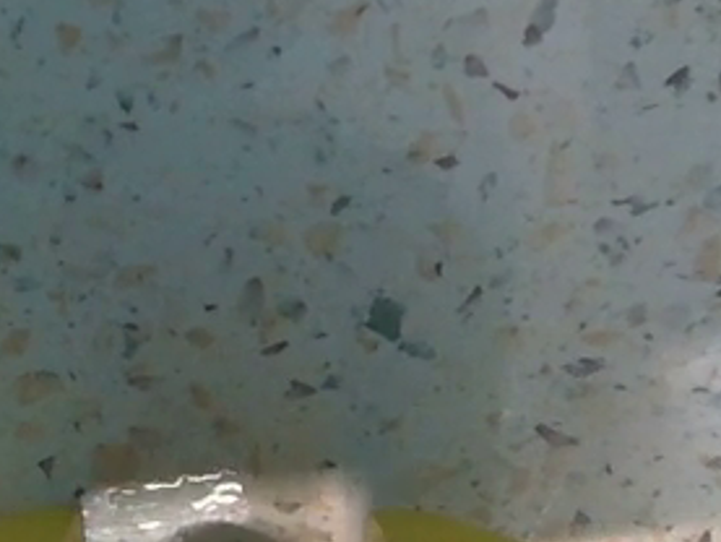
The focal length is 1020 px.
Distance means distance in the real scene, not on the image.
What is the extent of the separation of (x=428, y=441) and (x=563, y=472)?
0.014 m

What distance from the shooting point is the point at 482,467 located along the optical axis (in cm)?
9.9

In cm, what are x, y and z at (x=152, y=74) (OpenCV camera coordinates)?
(-1.6, -1.5, 7.8)

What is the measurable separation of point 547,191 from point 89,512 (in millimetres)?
49

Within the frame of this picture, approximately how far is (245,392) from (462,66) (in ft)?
0.110

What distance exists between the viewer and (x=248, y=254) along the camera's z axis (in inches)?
3.36

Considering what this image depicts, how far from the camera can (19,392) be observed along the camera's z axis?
8.6cm

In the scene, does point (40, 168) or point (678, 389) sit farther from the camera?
point (678, 389)

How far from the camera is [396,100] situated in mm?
83

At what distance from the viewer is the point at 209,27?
0.077m

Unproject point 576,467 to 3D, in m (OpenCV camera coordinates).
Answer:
(0.020, 0.018, 0.101)

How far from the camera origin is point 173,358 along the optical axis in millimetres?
88

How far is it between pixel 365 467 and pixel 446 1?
42 millimetres

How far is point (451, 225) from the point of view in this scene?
0.088 metres

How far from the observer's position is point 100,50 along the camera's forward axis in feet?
0.250

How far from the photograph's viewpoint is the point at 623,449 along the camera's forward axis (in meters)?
0.101

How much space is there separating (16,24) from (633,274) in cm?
5.7

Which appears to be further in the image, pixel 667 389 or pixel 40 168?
pixel 667 389

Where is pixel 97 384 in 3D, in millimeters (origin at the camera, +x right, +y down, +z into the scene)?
(-23, 10, 87)

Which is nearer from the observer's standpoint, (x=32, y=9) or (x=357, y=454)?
(x=32, y=9)
